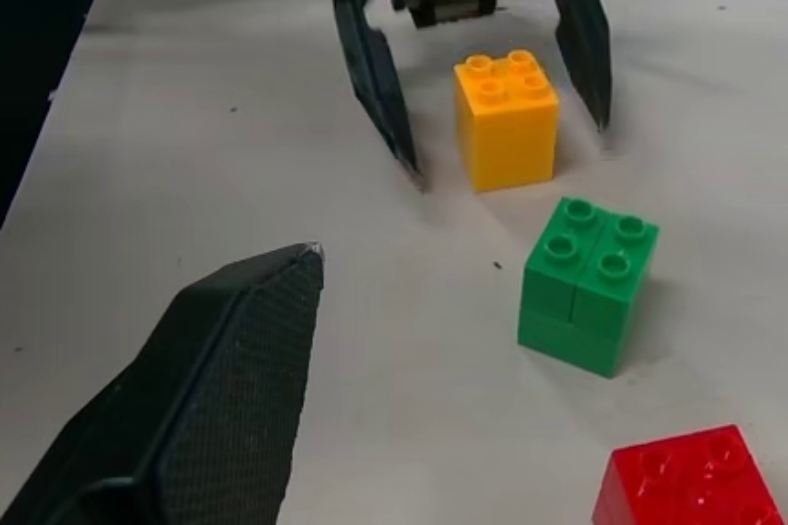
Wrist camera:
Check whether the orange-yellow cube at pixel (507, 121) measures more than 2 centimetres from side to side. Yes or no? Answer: yes
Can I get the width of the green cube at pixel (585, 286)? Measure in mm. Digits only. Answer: 30
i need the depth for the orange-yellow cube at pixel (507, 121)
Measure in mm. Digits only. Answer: 247
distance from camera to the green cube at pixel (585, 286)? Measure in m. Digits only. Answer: 0.194
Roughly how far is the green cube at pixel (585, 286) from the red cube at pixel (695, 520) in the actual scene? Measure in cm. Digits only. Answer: 6.4
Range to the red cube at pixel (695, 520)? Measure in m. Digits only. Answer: 0.152
